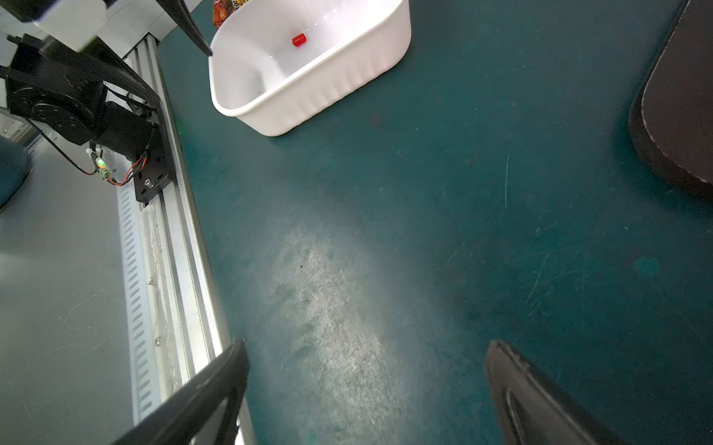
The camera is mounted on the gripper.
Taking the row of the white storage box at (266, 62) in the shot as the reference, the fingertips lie below it.
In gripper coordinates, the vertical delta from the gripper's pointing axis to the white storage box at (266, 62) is 11.4 cm up.
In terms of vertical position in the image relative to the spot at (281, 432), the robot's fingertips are further up.
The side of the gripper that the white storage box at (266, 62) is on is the left.
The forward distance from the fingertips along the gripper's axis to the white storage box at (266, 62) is 35.2 cm.
